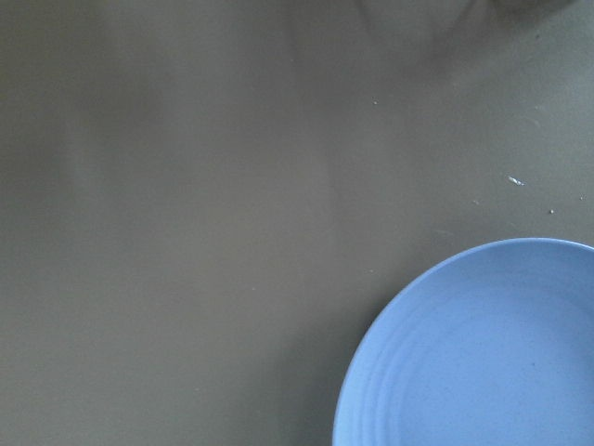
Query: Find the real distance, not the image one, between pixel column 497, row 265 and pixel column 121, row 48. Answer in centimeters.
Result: approx 26.4 cm
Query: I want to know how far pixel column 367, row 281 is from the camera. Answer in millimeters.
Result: Its depth is about 271 mm.
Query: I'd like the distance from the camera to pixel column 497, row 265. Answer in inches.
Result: About 10.0 in.
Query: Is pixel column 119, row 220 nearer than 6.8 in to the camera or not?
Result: no
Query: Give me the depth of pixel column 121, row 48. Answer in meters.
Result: Somewhere near 0.268 m.
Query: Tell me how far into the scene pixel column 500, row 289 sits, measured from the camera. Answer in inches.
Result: It's 10.2 in away.
